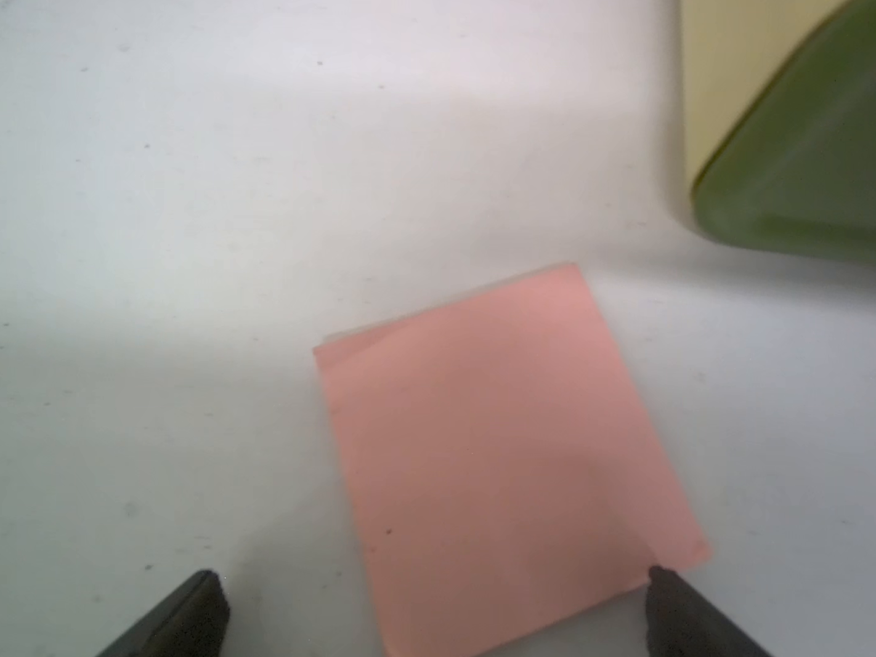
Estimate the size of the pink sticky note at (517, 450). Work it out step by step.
Actual span ≈ 7.7 cm
Edges: (354, 520), (638, 399)
Span in the image = √((638 − 354)² + (520 − 399)²) = 309 px
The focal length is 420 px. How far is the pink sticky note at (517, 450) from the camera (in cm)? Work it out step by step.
Distance from the camera = focal length × actual span ÷ span in the image = 420 × 7.7 ÷ 309 = 10.5 cm
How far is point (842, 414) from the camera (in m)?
0.10
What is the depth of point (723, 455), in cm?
10.2
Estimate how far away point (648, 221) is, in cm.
11.8
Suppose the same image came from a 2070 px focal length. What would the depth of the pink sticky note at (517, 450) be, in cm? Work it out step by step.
Distance from the camera = focal length × actual span ÷ span in the image = 2070 × 7.7 ÷ 309 = 51.6 cm
